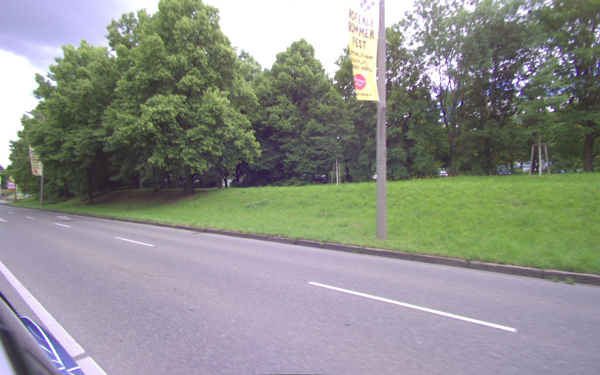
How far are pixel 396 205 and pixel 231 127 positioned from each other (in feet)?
48.2

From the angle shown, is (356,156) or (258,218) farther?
(356,156)

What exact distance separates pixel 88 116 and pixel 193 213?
17130mm

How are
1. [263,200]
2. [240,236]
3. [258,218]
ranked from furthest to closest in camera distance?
[263,200], [258,218], [240,236]

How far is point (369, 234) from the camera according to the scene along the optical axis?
9.51m

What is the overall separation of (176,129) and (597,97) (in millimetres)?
33093

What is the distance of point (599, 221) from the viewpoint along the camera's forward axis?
8.04 meters

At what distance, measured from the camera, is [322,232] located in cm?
1012

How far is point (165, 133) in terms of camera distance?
70.1 ft

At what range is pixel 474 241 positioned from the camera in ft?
24.7

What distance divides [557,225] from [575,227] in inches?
14.8

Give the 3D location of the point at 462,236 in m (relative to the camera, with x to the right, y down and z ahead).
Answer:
(4.43, 1.28, 8.27)

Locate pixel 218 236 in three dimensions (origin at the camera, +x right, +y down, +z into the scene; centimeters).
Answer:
(-295, 185, 1192)

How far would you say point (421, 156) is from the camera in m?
30.9

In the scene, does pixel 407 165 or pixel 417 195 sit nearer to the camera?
pixel 417 195

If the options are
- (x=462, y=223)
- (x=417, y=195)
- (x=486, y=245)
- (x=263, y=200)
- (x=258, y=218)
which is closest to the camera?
(x=486, y=245)

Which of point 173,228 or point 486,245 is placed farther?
point 173,228

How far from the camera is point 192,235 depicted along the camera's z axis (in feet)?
40.6

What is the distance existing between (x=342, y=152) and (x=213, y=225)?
23301 mm

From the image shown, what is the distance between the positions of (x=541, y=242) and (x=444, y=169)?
33.8m

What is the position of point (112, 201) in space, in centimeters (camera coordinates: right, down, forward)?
(-1987, 159, 3389)

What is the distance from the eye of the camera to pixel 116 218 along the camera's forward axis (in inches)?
787

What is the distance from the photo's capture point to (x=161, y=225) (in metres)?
15.5
